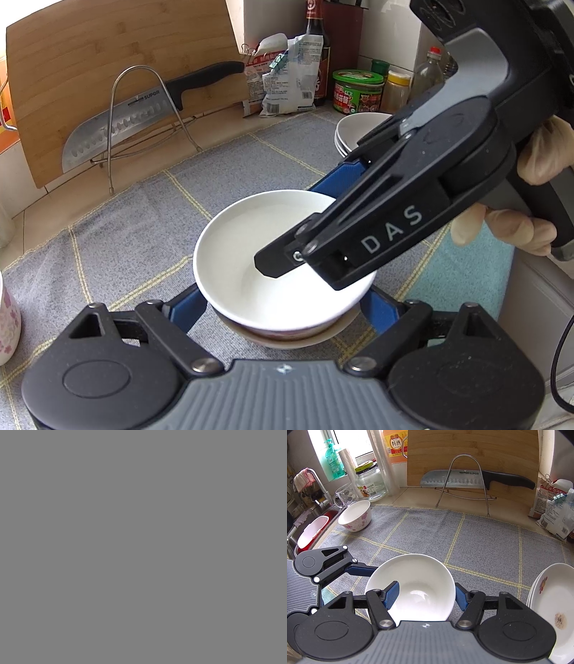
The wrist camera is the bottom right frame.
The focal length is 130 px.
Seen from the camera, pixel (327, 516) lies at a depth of 0.507 m.
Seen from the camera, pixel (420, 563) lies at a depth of 0.158 m.
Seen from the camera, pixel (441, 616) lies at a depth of 0.122 m.
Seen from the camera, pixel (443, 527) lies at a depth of 0.303 m.
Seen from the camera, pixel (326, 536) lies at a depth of 0.387 m.
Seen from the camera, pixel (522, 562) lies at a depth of 0.214 m.
